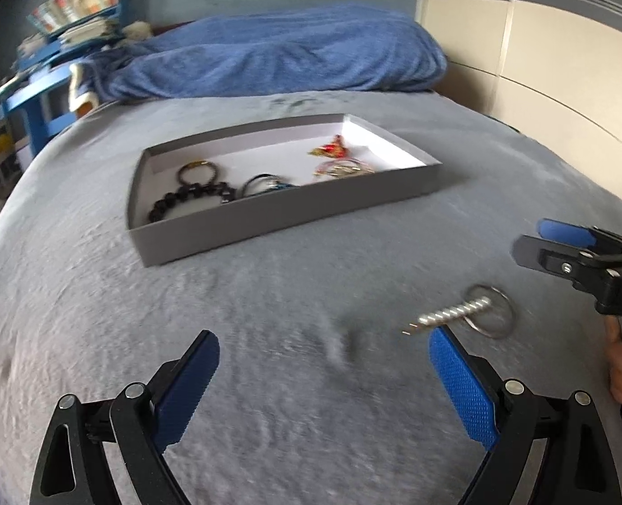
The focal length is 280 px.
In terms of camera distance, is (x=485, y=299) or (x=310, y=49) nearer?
(x=485, y=299)

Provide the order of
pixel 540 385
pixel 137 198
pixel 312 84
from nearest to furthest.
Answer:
pixel 540 385 < pixel 137 198 < pixel 312 84

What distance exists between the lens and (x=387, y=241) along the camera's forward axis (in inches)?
8.43

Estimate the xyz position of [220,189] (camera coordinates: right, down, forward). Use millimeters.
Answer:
(-86, -60, 250)

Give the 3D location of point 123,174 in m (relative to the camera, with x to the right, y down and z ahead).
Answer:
(-0.258, -0.106, 0.305)

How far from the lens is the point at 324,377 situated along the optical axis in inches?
5.17

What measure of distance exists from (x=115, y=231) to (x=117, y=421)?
0.224 m

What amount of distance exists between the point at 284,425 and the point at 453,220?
22.9cm

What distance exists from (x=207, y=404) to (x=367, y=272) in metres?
0.131

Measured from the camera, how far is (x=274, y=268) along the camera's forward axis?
0.188 m

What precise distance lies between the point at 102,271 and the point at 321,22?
3.784ft

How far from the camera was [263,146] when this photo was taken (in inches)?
13.84

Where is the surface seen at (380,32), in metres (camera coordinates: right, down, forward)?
(0.241, -0.815, 0.759)

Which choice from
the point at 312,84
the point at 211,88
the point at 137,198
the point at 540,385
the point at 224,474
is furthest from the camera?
the point at 312,84

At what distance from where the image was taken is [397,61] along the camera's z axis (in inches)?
29.97

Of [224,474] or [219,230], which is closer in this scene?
[224,474]

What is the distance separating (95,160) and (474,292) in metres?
0.562

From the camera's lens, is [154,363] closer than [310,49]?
Yes

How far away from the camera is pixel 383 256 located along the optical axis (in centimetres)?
20.1

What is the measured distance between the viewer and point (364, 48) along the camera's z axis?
77.3 cm

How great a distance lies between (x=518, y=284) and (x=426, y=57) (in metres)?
0.978

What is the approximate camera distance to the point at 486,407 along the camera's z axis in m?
0.057

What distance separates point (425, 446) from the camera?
100 millimetres
